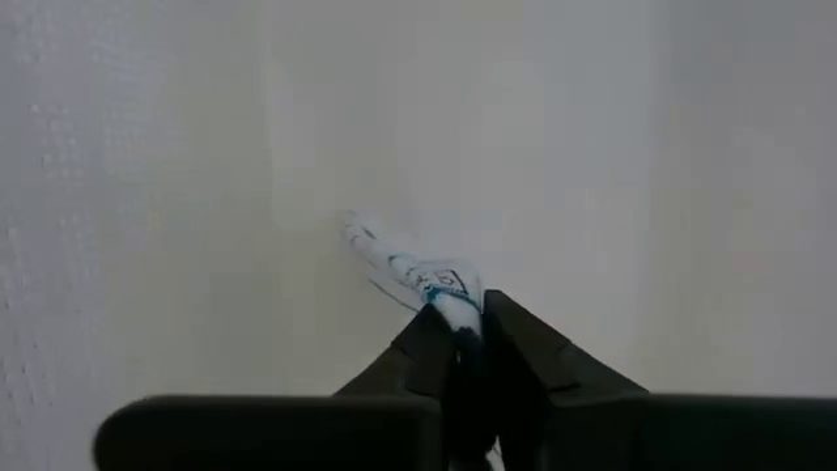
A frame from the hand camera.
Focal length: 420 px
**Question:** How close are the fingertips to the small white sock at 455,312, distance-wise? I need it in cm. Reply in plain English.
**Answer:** Roughly 2.2 centimeters.

